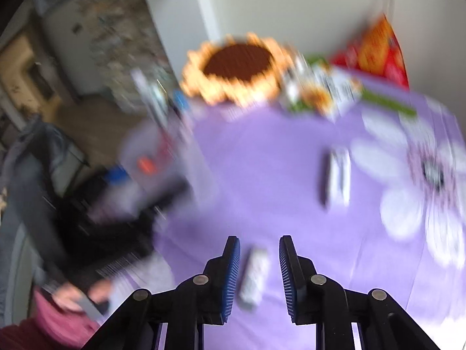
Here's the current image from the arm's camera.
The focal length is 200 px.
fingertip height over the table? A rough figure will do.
The fingertips are 7 cm off the table.
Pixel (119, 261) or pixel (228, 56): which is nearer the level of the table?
The one that's lower is pixel (228, 56).
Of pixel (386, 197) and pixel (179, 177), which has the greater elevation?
Of pixel (386, 197) and pixel (179, 177), pixel (179, 177) is higher.
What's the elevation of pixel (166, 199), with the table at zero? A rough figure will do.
Measured up from the table, pixel (166, 199) is at 7 cm.
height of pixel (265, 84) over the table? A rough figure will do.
Pixel (265, 84) is 3 cm above the table.
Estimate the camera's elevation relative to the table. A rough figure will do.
The lens's height over the table is 20 cm.
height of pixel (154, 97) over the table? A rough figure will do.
Measured up from the table, pixel (154, 97) is at 12 cm.
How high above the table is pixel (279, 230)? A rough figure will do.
Measured up from the table, pixel (279, 230) is at 0 cm.
